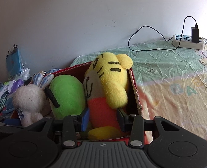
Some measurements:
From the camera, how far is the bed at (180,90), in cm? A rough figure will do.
27 centimeters
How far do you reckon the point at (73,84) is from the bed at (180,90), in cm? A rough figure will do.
28 centimeters
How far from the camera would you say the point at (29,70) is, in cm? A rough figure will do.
76 centimeters
